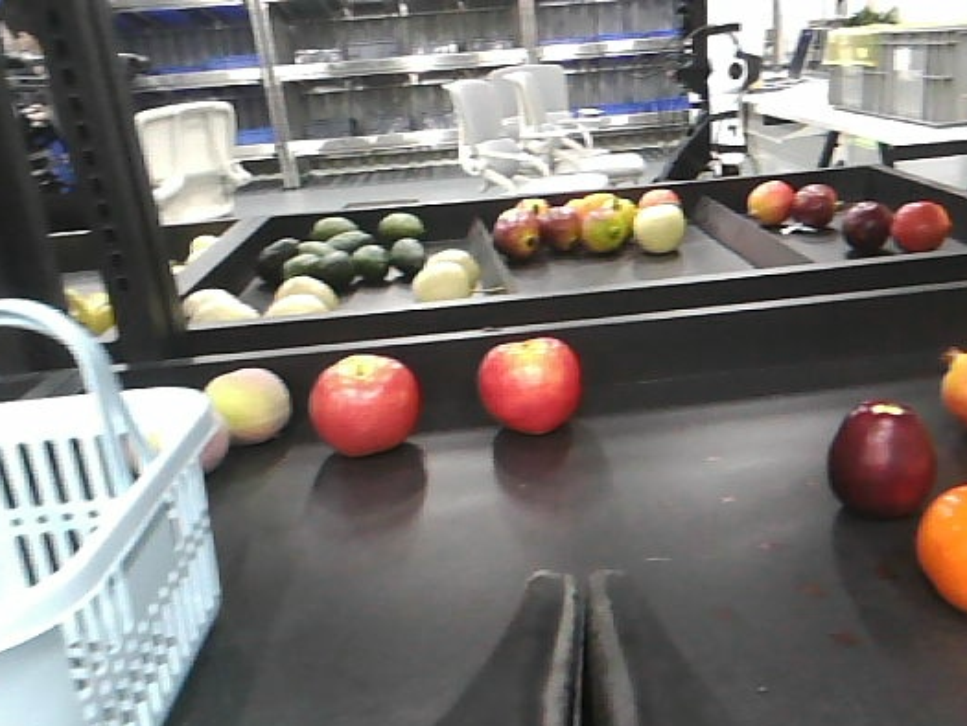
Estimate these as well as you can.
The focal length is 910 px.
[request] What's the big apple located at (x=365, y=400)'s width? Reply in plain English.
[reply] Around 10.0 centimetres, I'd say.
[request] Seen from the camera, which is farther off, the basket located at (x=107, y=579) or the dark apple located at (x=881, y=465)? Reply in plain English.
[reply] The dark apple is more distant.
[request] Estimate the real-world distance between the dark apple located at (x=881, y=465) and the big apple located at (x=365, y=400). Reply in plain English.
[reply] Straight line: 44.1 centimetres.
